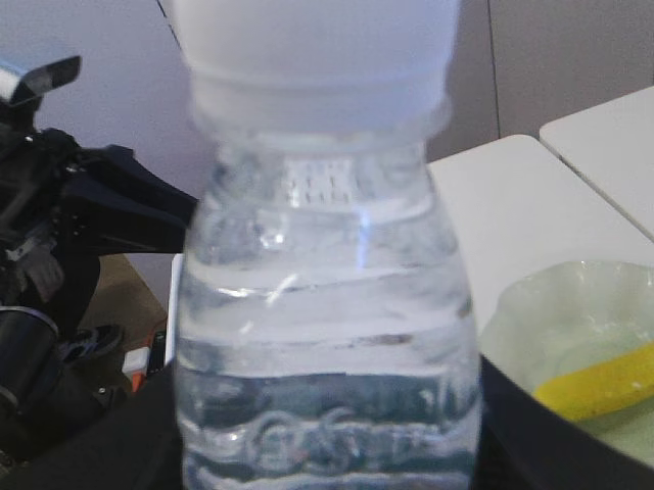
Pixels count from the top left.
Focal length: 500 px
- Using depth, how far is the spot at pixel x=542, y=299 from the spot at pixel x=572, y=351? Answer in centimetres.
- Close to 5.8 centimetres.
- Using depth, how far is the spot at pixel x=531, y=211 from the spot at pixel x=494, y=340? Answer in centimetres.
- Close to 26.0 centimetres.
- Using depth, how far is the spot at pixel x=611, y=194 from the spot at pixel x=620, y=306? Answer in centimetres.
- Close to 22.0 centimetres.
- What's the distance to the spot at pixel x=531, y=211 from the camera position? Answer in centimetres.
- I'd estimate 68.9 centimetres.
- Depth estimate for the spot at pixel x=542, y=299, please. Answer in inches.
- I'd say 20.9 inches.
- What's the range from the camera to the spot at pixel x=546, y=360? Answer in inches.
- Depth: 20.1 inches.
